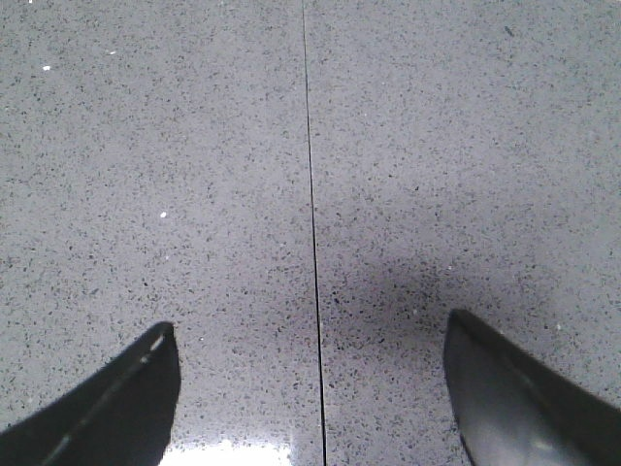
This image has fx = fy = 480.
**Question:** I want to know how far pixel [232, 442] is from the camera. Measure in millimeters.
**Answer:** about 307 mm

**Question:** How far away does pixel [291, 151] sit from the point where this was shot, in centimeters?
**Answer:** about 36.5 cm

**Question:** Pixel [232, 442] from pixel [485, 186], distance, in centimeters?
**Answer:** about 25.1 cm

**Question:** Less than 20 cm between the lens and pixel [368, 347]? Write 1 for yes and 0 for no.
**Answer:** 0

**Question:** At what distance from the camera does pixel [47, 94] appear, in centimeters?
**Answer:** about 37.7 cm

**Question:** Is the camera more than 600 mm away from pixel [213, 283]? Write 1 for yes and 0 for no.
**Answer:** 0

